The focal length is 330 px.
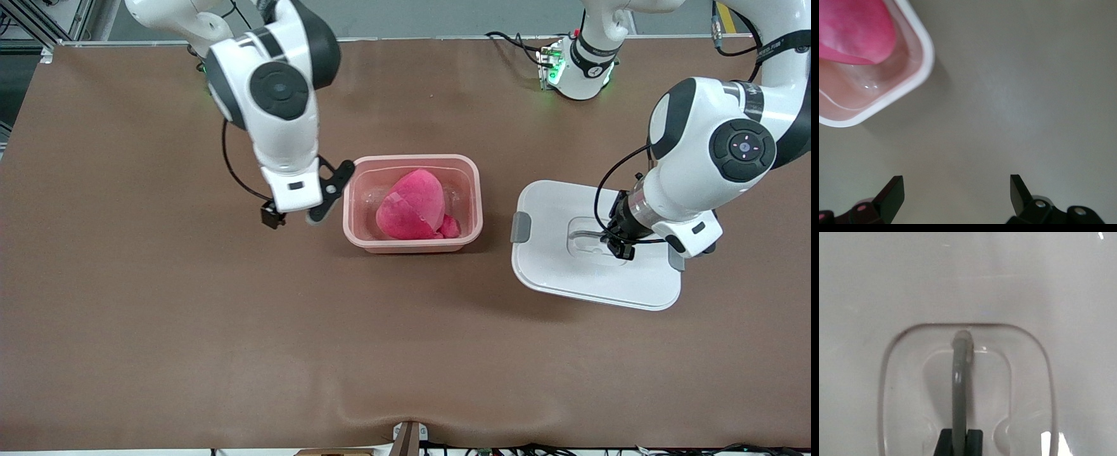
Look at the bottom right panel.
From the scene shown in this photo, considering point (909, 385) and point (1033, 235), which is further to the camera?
point (909, 385)

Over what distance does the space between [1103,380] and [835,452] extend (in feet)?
0.492

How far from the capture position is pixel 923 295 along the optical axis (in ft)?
0.545

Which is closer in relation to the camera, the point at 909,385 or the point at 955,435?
the point at 955,435

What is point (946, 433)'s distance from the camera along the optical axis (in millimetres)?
157

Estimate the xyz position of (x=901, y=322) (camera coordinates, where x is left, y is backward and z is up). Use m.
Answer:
(0.034, -0.170, 0.011)

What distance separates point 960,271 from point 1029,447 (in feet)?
0.321

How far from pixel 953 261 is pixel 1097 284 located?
0.232ft

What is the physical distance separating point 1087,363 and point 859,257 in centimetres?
12.7

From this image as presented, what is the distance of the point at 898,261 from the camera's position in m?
0.165

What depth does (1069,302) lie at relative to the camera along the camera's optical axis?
158 mm

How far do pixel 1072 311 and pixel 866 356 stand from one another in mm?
109

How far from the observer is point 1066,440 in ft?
0.555

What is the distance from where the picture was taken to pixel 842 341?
6.90 inches

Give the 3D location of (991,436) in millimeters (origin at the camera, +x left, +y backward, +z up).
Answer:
(-13, -175, -49)

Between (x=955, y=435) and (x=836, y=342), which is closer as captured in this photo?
(x=955, y=435)

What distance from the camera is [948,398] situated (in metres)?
0.175

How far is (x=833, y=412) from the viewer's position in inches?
7.16

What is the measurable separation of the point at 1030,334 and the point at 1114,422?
0.063 m

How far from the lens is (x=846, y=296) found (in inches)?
6.73

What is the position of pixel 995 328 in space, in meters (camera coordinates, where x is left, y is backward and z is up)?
(-0.014, -0.166, 0.008)
